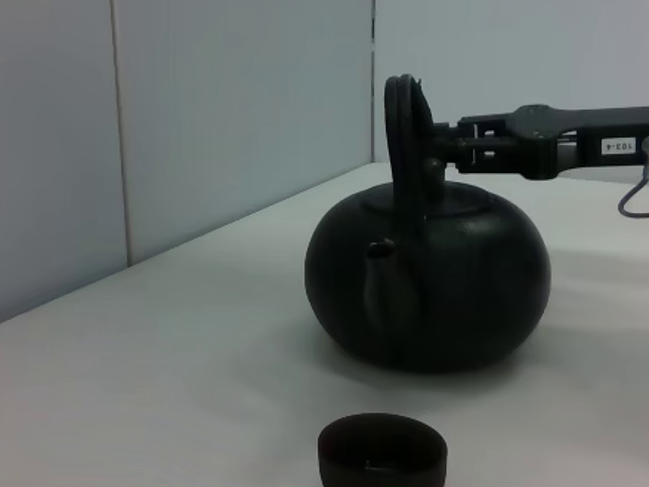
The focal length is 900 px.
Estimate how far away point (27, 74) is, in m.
0.58
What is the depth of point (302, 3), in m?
0.84
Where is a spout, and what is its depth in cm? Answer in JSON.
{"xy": [392, 292], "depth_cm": 42.7}
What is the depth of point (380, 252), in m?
0.42
